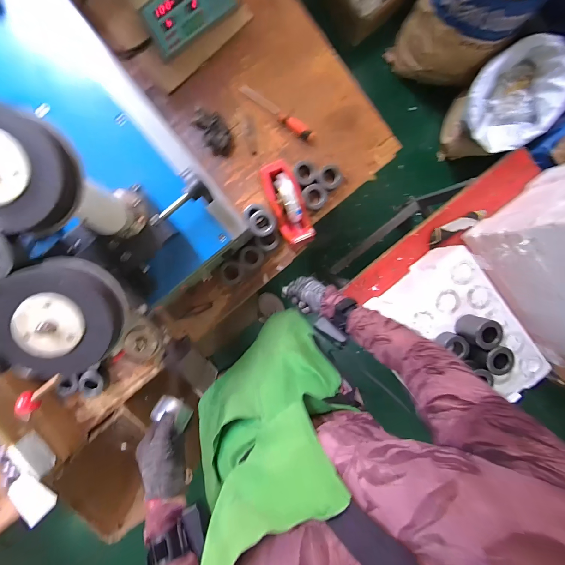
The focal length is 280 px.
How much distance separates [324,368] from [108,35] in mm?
880

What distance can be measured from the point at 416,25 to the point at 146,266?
1.361 metres

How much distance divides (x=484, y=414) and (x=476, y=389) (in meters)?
0.055

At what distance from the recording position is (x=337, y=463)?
0.868 ft

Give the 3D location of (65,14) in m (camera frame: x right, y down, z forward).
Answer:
(-0.345, -0.426, 0.452)

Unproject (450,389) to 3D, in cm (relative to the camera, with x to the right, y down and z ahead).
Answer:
(18.2, 11.6, 30.7)

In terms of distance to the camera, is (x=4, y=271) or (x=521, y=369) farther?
(x=521, y=369)

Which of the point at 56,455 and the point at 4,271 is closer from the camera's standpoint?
the point at 4,271

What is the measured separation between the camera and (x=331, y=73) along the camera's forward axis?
70.9cm

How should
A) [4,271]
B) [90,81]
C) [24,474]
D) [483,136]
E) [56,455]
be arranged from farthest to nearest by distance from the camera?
[483,136]
[56,455]
[24,474]
[90,81]
[4,271]

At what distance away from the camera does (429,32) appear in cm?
106.4

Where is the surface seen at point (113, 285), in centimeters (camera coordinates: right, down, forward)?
(-21.7, 0.4, 36.5)

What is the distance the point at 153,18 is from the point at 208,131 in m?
0.218

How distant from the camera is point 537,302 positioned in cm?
63.0

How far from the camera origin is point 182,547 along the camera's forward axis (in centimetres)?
39.0

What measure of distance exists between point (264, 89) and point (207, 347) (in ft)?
3.493

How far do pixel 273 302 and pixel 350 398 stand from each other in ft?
3.031

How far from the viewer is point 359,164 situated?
72.8 cm

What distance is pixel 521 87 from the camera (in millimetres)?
1123

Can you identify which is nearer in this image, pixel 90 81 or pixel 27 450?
pixel 90 81

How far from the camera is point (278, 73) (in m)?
0.730

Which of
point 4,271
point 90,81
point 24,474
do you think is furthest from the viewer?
point 24,474

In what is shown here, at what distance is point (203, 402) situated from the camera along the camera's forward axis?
851mm
